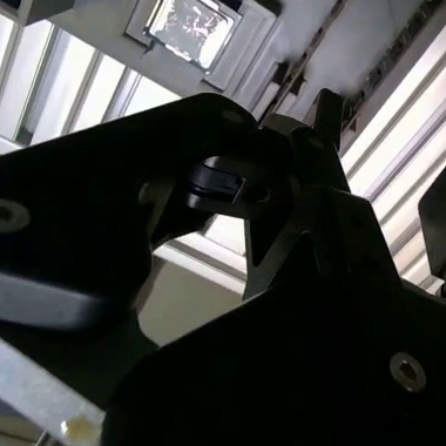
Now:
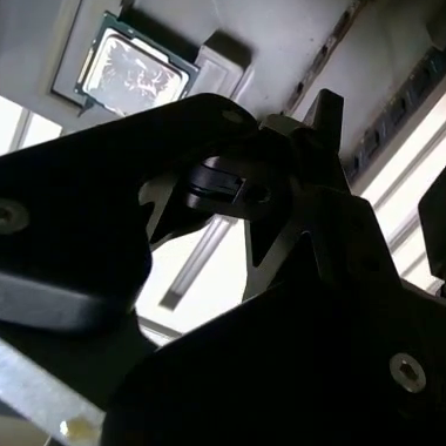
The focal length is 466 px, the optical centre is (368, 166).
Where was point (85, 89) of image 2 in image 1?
[151, 32]
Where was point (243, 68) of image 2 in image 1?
[276, 16]
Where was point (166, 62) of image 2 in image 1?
[216, 10]
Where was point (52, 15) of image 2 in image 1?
out of view
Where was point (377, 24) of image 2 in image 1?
out of view
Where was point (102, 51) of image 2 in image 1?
[168, 0]
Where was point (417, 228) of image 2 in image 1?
[411, 159]
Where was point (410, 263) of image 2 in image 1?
[405, 191]
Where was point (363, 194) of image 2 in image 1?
[367, 127]
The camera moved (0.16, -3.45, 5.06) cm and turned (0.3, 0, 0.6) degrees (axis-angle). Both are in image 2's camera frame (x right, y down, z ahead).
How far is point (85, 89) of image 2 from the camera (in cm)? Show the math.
Match in image 1: (151, 32)
Lens distortion: small
Corrected for the turn = (151, 32) rotated by (-0.3, 0, -0.6) degrees = (150, 37)
Parallax in x = 150 - 85 = 65 px
Pixels from centre = 150 - 368 = -218 px
Depth = (focal length × move right - pixels from centre × move ahead) / parallax = (466 × 0.16 - (-218) × 5.06) / 65 = (74.56 - (-1103.08)) / 65 = 1177.64 / 65 = 18.1 cm
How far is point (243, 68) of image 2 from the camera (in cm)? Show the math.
Match in image 1: (276, 16)
Lens distortion: small
Corrected for the turn = (276, 16) rotated by (-0.3, 0, -0.6) degrees = (275, 20)
Parallax in y = 20 - 68 = -48 px
Pixels from centre = 20 - 166 = -146 px
Depth = (focal length × move down - pixels from centre × move ahead) / parallax = (466 × (-3.45) - (-146) × 5.06) / (-48) = (-1607.7 - (-738.76)) / (-48) = -868.94 / (-48) = 18.1 cm
